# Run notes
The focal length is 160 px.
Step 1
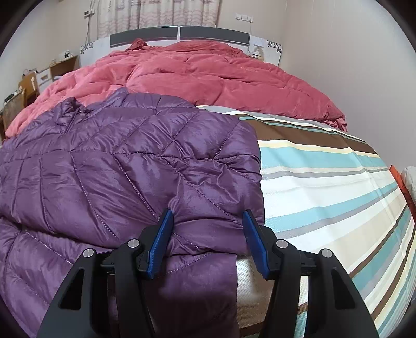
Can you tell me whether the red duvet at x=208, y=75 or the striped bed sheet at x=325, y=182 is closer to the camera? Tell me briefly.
Pretty sure it's the striped bed sheet.
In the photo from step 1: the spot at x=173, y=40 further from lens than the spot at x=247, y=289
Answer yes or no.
Yes.
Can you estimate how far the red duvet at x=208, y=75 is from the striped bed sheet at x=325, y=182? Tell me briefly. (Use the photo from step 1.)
Around 555 mm, point to point.
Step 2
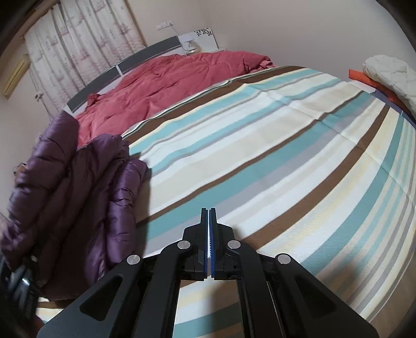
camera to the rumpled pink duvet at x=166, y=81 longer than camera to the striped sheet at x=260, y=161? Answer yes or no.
Yes.
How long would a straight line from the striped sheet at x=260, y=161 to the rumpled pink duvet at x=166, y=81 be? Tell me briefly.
778 mm
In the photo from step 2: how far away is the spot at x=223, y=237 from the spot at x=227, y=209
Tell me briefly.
I get 59 mm.
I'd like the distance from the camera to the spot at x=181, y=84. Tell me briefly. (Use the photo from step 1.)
About 437 mm.
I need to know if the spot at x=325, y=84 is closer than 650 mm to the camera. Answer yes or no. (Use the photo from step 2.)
Yes.
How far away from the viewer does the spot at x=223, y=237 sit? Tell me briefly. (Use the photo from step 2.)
I'd say 90 mm.
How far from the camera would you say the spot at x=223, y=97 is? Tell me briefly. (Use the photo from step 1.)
About 469 mm from the camera.
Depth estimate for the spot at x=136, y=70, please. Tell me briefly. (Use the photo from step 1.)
The depth is 523 mm.
